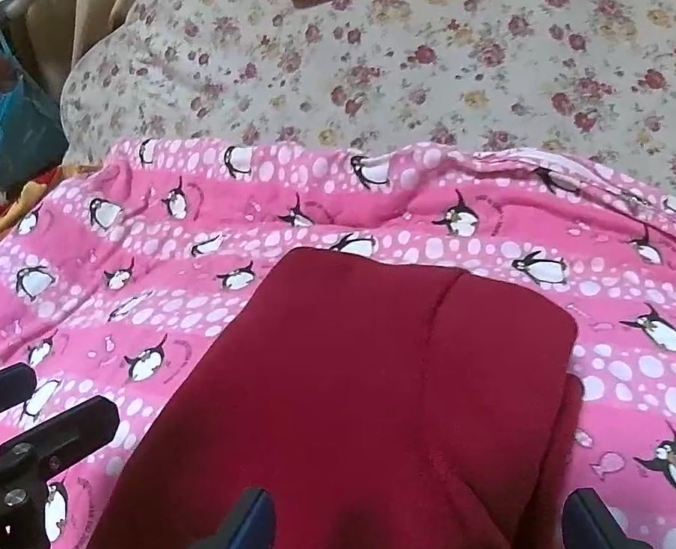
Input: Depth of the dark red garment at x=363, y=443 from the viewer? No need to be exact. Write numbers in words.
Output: Eighteen centimetres.
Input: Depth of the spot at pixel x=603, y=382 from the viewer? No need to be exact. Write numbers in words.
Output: Twenty-four centimetres.
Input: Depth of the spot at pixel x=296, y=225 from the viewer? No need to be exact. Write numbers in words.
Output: Fifty-five centimetres.
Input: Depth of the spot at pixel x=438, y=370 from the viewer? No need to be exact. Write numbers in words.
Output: Twenty centimetres.
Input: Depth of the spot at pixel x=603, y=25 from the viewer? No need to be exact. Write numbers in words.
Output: Forty centimetres.
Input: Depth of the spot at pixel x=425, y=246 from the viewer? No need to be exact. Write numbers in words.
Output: Forty-five centimetres.
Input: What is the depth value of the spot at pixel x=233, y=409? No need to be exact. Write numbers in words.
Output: Twenty-one centimetres.
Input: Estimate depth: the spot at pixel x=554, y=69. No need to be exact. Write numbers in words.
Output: Forty-three centimetres.
